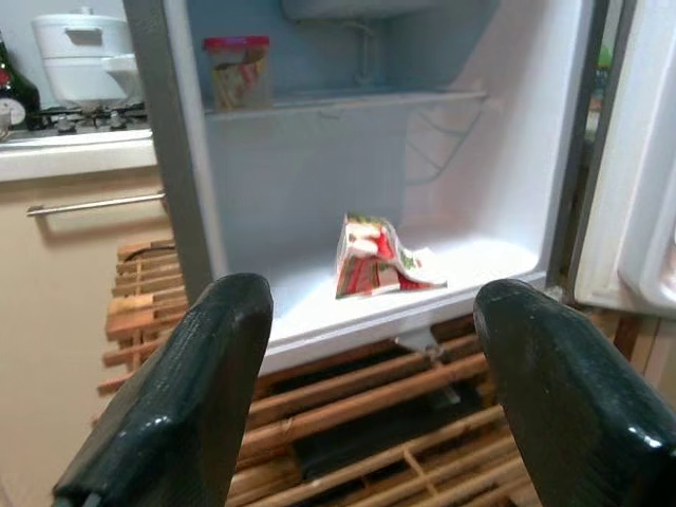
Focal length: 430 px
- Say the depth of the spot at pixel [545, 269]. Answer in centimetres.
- Somewhere near 49.1 centimetres.
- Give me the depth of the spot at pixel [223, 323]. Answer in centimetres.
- It's 7.3 centimetres away.
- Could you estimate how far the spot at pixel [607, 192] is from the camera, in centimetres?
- That's 39.9 centimetres.
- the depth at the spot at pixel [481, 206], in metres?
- 0.557 metres or so.
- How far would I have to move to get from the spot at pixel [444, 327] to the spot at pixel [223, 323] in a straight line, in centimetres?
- Straight line: 41.6 centimetres.
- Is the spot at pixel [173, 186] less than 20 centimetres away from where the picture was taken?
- no
